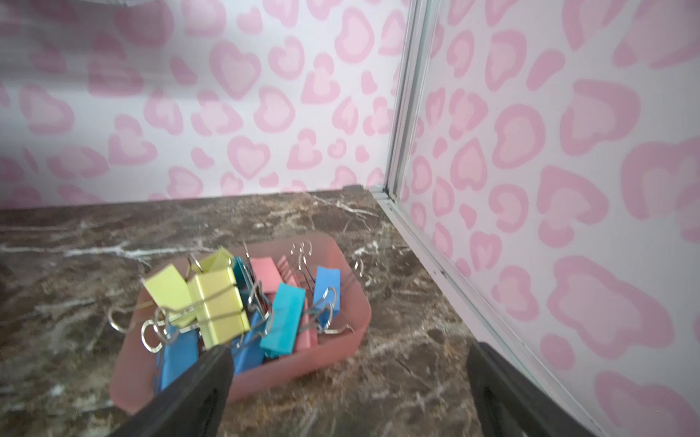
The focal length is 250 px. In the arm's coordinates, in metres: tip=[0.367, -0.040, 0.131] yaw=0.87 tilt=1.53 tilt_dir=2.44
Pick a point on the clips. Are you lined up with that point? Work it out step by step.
Clips: at (220, 303)
Going straight down, the gripper lands: below the image
Error right in the image ≈ -0.099 m
Error up in the image ≈ 0.080 m
Image right, in the arm's axes = (cos(yaw), sin(yaw)) = (cos(0.87), sin(0.87)) = (0.645, 0.764)
Image up, in the arm's axes = (-sin(yaw), cos(yaw)) = (-0.764, 0.645)
Move = error right × image right + error up × image up = -0.099 × (0.645, 0.764) + 0.080 × (-0.764, 0.645) = (-0.125, -0.024) m
Target = tip + move = (0.367, -0.040) + (-0.125, -0.024) = (0.242, -0.064) m
Length of the move = √((-0.125)² + (-0.024)²) = 0.127 m
Lined up (within 0.02 m)? 0.127 ≥ 0.02, so no
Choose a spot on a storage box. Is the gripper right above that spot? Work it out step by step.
Storage box: at (341, 340)
Going straight down, the gripper lands: below the image
Error right in the image ≈ -0.002 m
Error up in the image ≈ 0.065 m
Image right, in the arm's axes = (cos(yaw), sin(yaw)) = (cos(0.87), sin(0.87)) = (0.645, 0.764)
Image up, in the arm's axes = (-sin(yaw), cos(yaw)) = (-0.764, 0.645)
Move = error right × image right + error up × image up = -0.002 × (0.645, 0.764) + 0.065 × (-0.764, 0.645) = (-0.051, 0.040) m
Target = tip + move = (0.367, -0.040) + (-0.051, 0.040) = (0.316, 0.000) m
Length of the move = √((-0.051)² + 0.040²) = 0.065 m
Lined up (within 0.02 m)? 0.065 ≥ 0.02, so no
